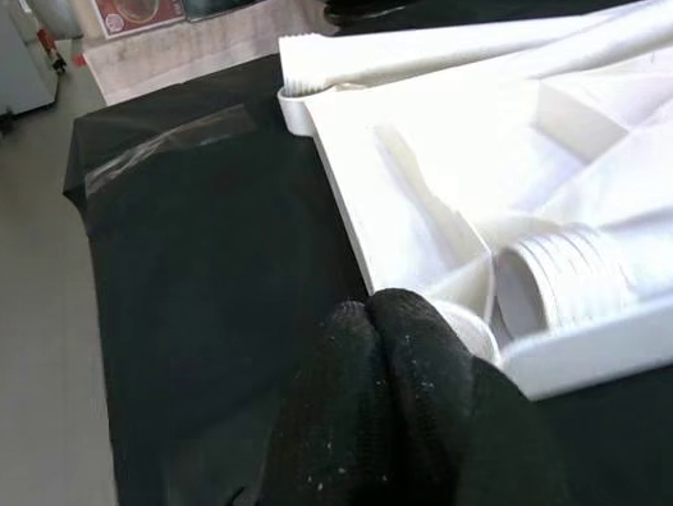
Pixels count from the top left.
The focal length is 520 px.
Tell me if the spot at pixel column 271, row 142 is nearer to the camera than 20 cm. Write 1 for yes and 0 for no.
0
Find the real distance, not the image one, between the spot at pixel column 220, row 314 and the spot at pixel column 35, row 9.
128.1 cm
Which object lies further away from the lens, the spot at pixel column 475, row 229 or the spot at pixel column 220, row 314?
the spot at pixel column 220, row 314
What is the depth value of the spot at pixel column 641, row 45?
37.4 cm
